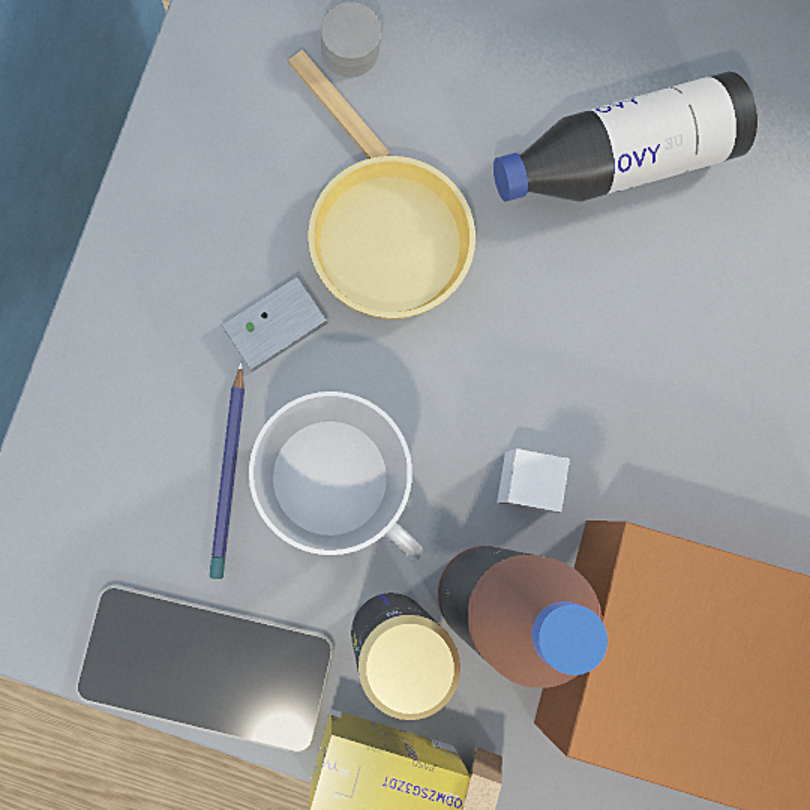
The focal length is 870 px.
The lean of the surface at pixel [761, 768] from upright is 90 degrees.
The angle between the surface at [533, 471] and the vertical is 90 degrees.
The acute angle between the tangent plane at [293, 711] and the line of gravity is 90 degrees.
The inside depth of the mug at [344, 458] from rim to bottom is 8.3 centimetres.
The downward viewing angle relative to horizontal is 81 degrees.
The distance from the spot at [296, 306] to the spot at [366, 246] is 6.7 centimetres.
